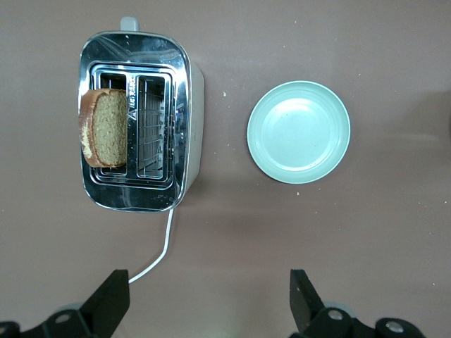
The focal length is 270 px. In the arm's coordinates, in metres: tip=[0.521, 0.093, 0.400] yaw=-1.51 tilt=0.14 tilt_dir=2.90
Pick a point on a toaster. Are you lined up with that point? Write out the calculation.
Toaster: at (179, 126)
Spot straight below the gripper: (230, 158)
Error right in the image ≈ -0.063 m
Error up in the image ≈ 0.077 m
Image right, in the arm's axes = (cos(yaw), sin(yaw)) = (cos(-1.51), sin(-1.51)) = (0.061, -0.998)
Image up, in the arm's axes = (-sin(yaw), cos(yaw)) = (0.998, 0.061)
Move = error right · image right + error up · image up = -0.063 · (0.061, -0.998) + 0.077 · (0.998, 0.061) = (0.073, 0.068) m
Goal = tip + move = (0.521, 0.093) + (0.073, 0.068) = (0.594, 0.161) m
Length of the move = √(0.073² + 0.068²) = 0.100 m
Lined up (within 0.02 m)? 0.100 ≥ 0.02, so no
